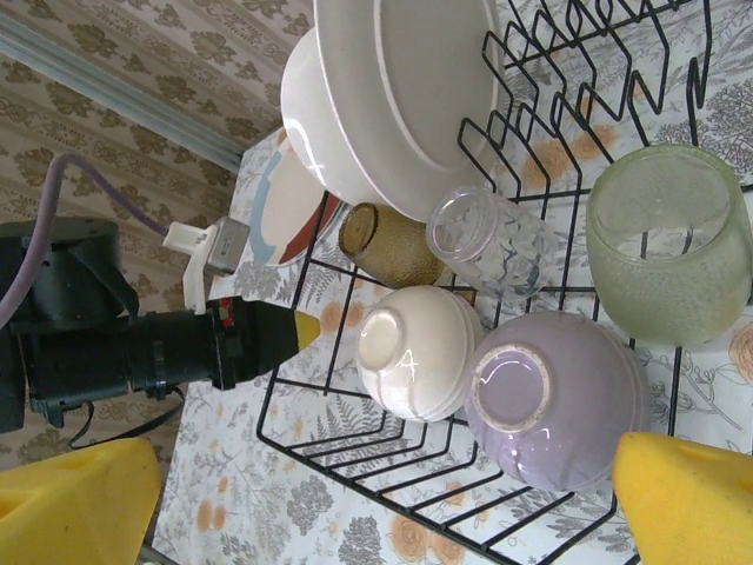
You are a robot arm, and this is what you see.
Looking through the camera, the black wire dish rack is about 0.394m away.
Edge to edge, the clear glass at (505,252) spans 0.061m.
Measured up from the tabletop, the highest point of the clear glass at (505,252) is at 0.104m.
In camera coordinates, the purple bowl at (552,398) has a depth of 0.247m.
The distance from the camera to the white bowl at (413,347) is 0.338m.
